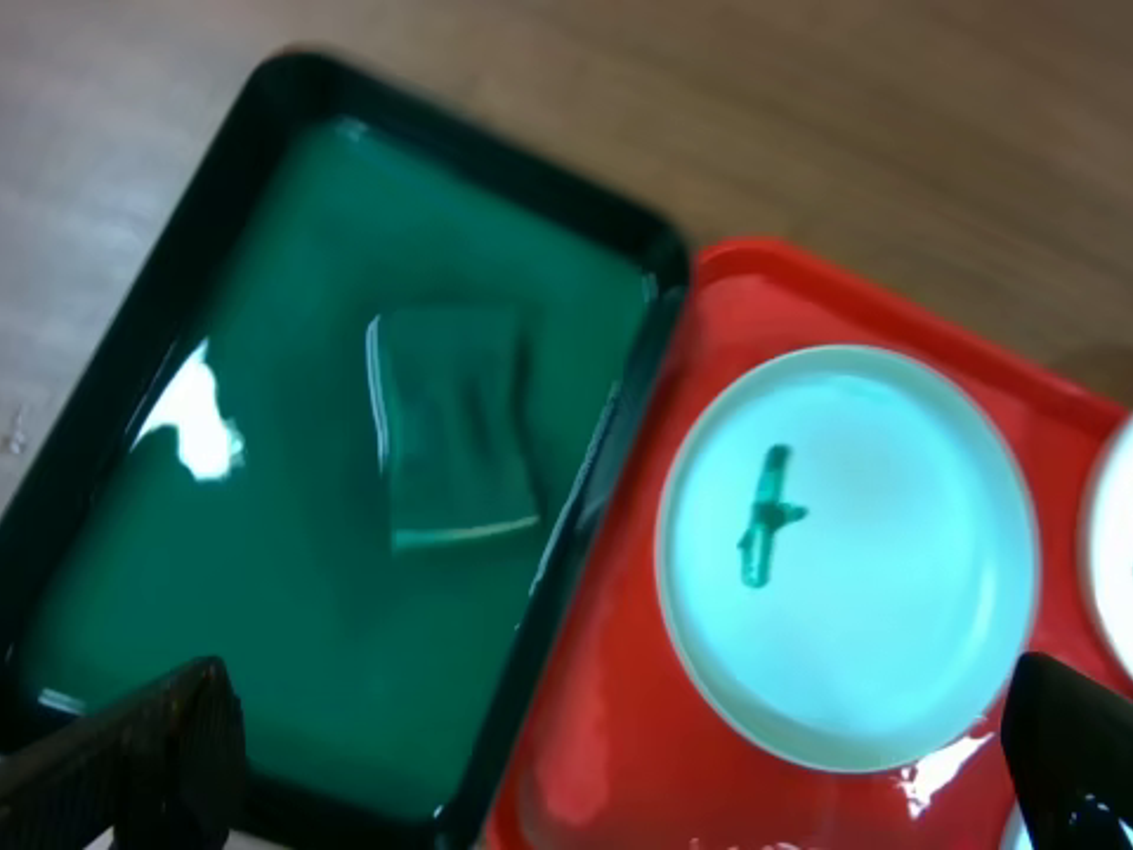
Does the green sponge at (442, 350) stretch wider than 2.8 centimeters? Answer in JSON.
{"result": true}
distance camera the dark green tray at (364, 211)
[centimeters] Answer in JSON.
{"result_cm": 32.2}
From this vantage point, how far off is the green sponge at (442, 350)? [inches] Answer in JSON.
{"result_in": 12.6}
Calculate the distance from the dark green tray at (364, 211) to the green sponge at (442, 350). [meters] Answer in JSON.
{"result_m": 0.068}
